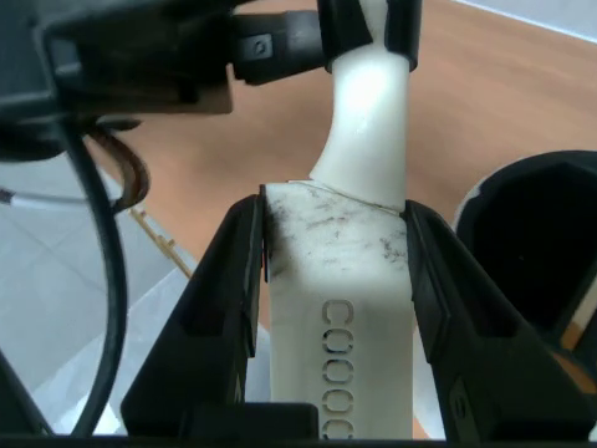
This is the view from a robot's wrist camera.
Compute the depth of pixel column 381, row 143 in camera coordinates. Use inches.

4.8

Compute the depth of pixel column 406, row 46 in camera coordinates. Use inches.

4.8

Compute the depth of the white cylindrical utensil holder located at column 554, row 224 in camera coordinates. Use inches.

8.0

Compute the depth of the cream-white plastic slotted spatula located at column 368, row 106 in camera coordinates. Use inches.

4.8

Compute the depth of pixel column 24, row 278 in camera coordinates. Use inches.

39.8

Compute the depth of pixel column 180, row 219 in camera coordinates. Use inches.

19.1

